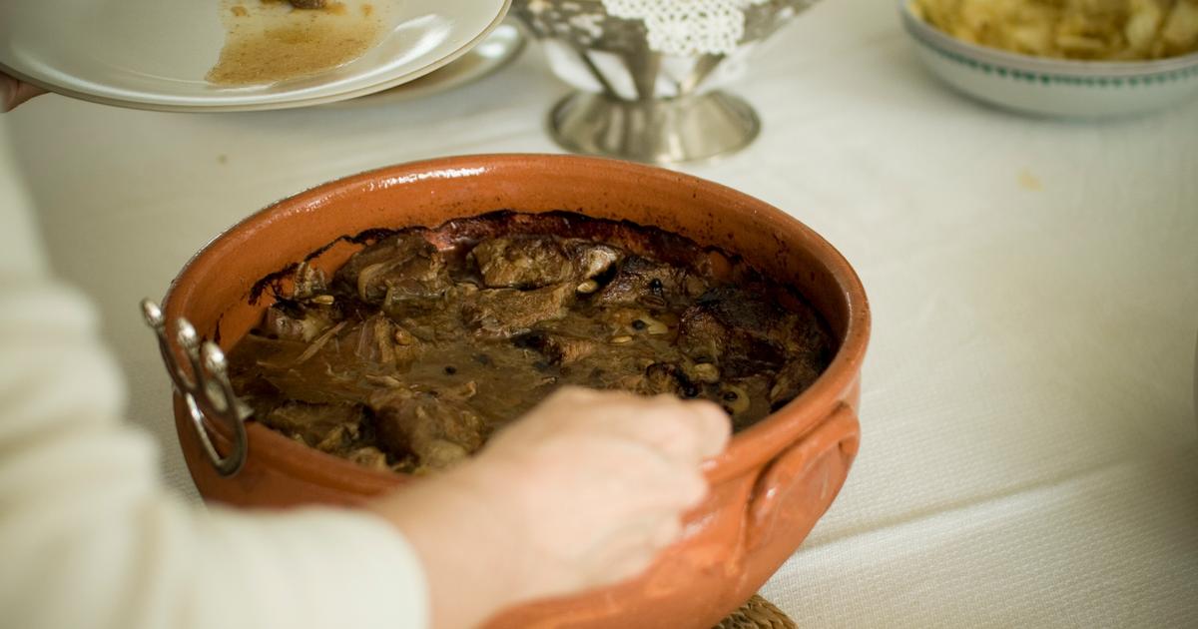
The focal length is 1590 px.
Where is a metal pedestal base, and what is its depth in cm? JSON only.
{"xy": [654, 127], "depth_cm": 93.6}
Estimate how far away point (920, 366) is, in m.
0.757
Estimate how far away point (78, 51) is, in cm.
58.1
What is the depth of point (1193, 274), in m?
0.823
